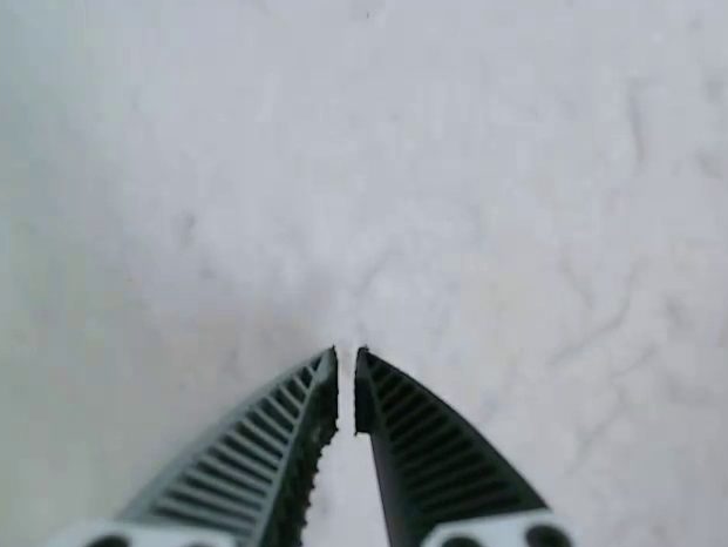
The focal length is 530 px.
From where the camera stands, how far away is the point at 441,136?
15.3 cm

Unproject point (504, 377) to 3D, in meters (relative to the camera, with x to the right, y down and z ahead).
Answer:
(0.039, 0.029, 0.146)

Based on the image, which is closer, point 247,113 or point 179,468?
point 179,468

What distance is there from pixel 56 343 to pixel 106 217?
0.037 m

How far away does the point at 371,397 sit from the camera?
0.112m

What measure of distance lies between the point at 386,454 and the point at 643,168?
0.114 metres

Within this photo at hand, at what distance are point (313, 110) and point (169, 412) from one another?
3.69 inches

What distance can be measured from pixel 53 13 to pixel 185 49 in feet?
0.136

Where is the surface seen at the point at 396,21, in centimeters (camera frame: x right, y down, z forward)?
(1.0, -7.4, 15.7)

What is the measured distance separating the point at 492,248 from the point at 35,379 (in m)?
0.131

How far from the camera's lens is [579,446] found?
144mm

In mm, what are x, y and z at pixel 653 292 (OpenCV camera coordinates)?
(81, 5, 149)

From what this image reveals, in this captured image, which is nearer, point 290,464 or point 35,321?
point 290,464

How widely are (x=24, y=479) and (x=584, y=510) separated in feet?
0.495

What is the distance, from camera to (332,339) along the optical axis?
0.483ft

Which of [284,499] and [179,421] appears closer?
[284,499]

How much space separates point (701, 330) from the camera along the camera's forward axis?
0.148 meters

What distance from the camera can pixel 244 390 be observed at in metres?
0.146

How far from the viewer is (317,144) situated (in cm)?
15.3

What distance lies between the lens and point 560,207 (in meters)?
0.151

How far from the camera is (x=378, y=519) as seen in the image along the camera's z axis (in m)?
0.142
